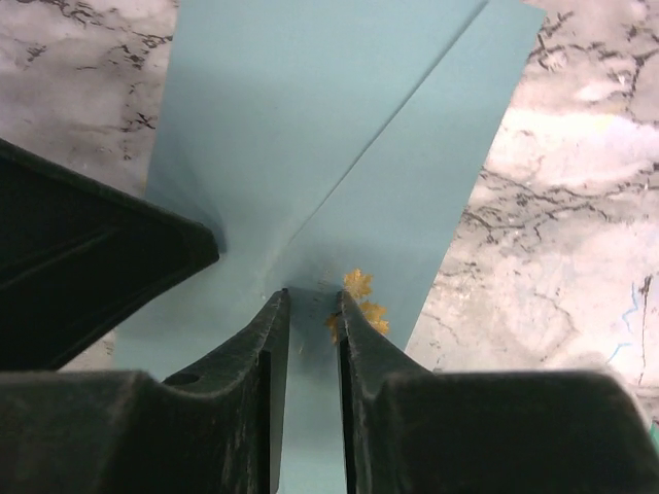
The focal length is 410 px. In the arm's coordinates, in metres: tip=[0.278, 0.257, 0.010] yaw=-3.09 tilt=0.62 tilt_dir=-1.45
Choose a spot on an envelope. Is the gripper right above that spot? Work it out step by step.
Envelope: pixel (327, 128)
Going straight down, the gripper lands at: (317, 299)
Gap right in the picture: about 0.005 m
Gap up in the picture: about 0.062 m
Picture right, in the arm's axes = (cos(yaw), sin(yaw)) = (cos(-3.09), sin(-3.09)) = (-0.999, -0.052)
Picture up, in the arm's axes = (-sin(yaw), cos(yaw)) = (0.052, -0.999)
Move = gap right * picture right + gap up * picture up = 0.005 * (-0.999, -0.052) + 0.062 * (0.052, -0.999) = (-0.002, -0.062) m
Target = tip + move = (0.278, 0.257) + (-0.002, -0.062) = (0.276, 0.195) m
Distance to move = sqrt((-0.002)^2 + (-0.062)^2) = 0.062 m
Lined up (within 0.02 m)? 0.062 >= 0.02, so no
